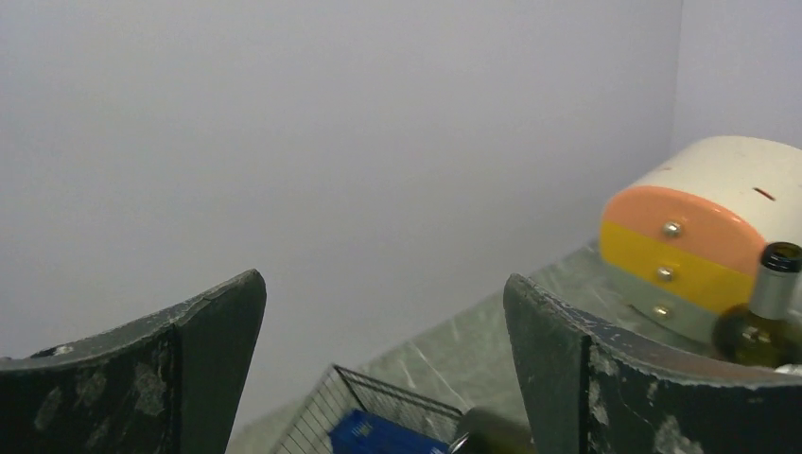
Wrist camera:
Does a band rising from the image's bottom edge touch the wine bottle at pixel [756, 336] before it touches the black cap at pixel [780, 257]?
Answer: yes
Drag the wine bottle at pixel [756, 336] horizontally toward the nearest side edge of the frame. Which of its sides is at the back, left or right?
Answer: left
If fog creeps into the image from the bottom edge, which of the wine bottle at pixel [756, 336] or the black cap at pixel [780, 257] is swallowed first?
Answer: the wine bottle
